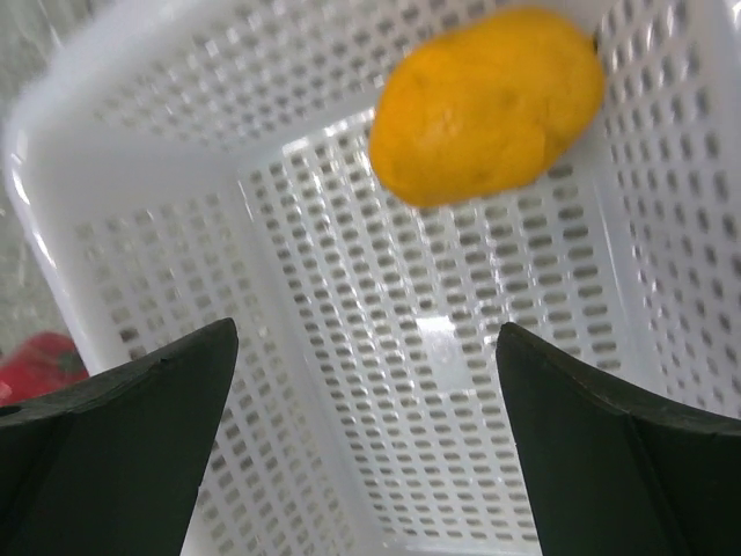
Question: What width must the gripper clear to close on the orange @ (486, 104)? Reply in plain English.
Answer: The breadth of the orange @ (486, 104) is about 5.9 cm.

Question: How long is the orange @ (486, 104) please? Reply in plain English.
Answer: The maximum extent of the orange @ (486, 104) is roughly 8.7 cm.

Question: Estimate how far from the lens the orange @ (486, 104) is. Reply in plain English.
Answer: The orange @ (486, 104) has a depth from the camera of 14.9 cm.

